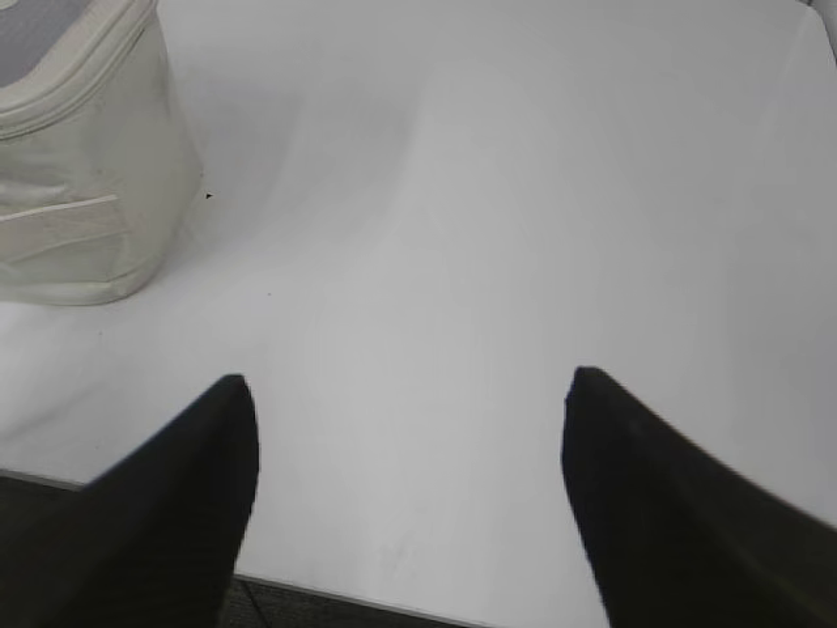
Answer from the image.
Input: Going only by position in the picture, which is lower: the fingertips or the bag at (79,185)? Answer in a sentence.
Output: The fingertips are lower in the picture.
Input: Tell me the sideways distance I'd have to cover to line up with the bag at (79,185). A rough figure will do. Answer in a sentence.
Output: The arm's lateral step to align the jaws with the bag at (79,185) is 152 mm to the left.
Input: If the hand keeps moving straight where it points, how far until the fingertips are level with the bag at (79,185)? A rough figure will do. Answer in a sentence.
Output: The gripper's remaining advance to be level with the bag at (79,185) is 198 mm.
